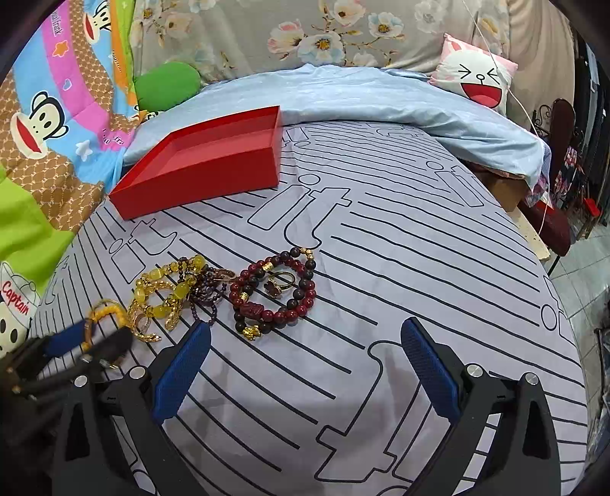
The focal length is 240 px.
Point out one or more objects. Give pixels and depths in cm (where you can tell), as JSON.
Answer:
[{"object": "red tray", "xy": [206, 172], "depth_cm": 23.5}, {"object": "grey striped sheet", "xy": [381, 267], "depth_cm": 17.7}, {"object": "light blue blanket", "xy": [381, 103], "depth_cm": 41.4}, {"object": "dark red bracelet", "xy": [275, 294]}]

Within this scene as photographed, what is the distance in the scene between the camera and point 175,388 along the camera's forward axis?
6.9cm

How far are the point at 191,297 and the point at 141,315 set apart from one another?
0.195ft

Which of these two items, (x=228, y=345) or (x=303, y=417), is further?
(x=228, y=345)

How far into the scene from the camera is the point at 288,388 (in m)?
0.13

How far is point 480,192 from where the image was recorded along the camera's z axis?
0.23 metres

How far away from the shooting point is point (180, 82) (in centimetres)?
75.5

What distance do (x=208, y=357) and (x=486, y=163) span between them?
1.969 ft

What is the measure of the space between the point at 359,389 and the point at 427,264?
0.364ft

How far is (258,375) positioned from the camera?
13.3 cm

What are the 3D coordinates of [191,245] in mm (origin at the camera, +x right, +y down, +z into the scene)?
(-114, -11, 216)

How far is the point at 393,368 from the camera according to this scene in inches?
4.96

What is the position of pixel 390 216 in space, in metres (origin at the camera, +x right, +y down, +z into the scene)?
(0.081, -0.038, 0.213)

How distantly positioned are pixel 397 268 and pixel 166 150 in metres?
0.47

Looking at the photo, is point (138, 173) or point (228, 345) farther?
point (138, 173)

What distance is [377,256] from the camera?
0.18 m

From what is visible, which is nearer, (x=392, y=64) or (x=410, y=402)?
(x=410, y=402)

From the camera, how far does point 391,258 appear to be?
0.18 metres
